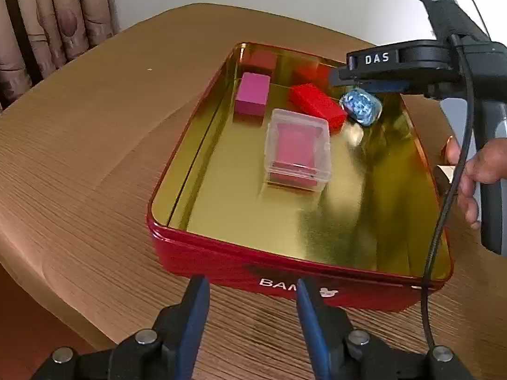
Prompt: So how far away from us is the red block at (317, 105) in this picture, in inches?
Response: 10.6 inches

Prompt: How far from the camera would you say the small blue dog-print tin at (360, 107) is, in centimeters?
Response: 27.3 centimeters

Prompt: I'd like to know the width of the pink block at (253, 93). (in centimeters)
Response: 2.9 centimeters

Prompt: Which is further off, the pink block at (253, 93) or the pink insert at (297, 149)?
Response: the pink block

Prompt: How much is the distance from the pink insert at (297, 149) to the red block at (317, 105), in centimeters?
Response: 7.6 centimeters

